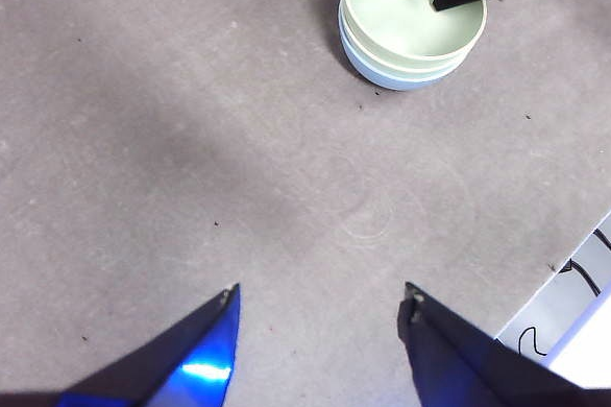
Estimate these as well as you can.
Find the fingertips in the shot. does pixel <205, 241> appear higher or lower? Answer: higher
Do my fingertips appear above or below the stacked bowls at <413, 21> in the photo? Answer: below
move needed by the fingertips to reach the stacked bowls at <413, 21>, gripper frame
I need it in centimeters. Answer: 9.5 right, 7.6 up, 42.7 forward
